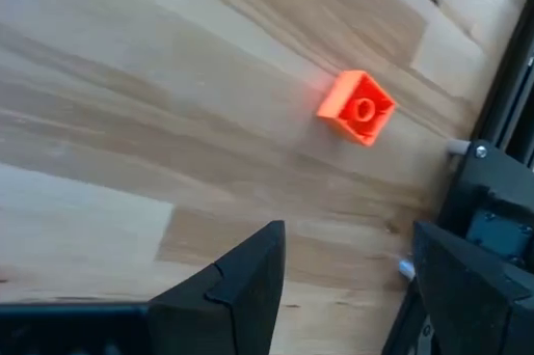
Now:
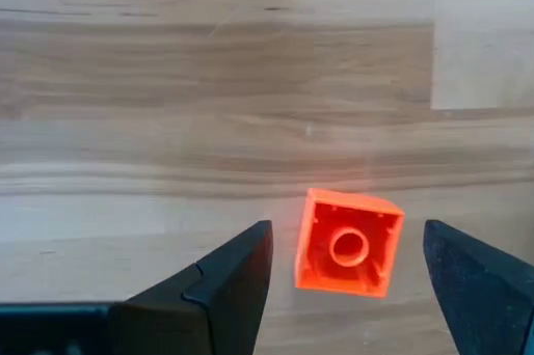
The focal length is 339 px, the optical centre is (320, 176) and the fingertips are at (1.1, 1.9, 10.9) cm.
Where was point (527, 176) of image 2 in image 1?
[430, 127]
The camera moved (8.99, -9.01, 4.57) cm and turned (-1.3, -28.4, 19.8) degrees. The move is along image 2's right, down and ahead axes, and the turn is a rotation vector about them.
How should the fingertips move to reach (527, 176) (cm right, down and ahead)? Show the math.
Match in image 1: (430, 127)
Lens distortion: small
With the camera's turn undone = (430, 127) rotated by (1.3, 28.4, -19.8) degrees = (633, 18)
Parallax in y = 18 - 176 = -158 px
Pixels from centre = 18 - 176 = -158 px
Depth = (focal length · move down - pixels from centre · move ahead) / parallax = (339 · (-9.01) - (-158) · 4.57) / (-158) = (-3054.39 - (-722.06)) / (-158) = -2332.33 / (-158) = 14.8 cm
Right of the camera = (x - centre x) · depth / focal length = (527 - 320) · 14.8 / 339 = 9.0 cm
Down from the camera = (y - centre y) · depth / focal length = (176 - 176) · 14.8 / 339 = 0.0 cm
From the fingertips = (right, down, depth) - fingertips = (9.0, 0.0, 14.8) - (1.1, 1.9, 10.9) = (7.9, -1.9, 3.9) cm
Between the fingers? no
